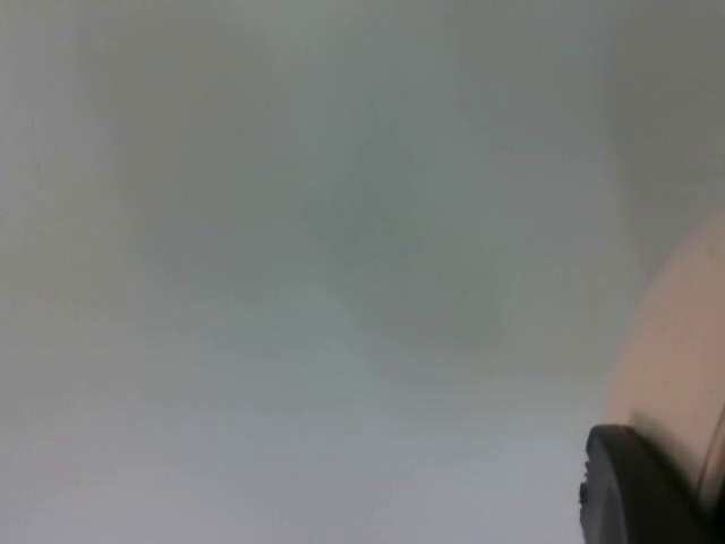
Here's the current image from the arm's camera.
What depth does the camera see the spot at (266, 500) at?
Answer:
25.3 cm
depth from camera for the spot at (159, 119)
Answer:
23.7 cm
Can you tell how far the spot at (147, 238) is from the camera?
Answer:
24.1 cm
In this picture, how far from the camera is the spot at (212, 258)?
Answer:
24.2 cm
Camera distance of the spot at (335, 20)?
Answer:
23.5 cm
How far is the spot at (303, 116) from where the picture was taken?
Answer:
23.8 cm
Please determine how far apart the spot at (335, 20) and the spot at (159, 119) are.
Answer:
6.8 cm
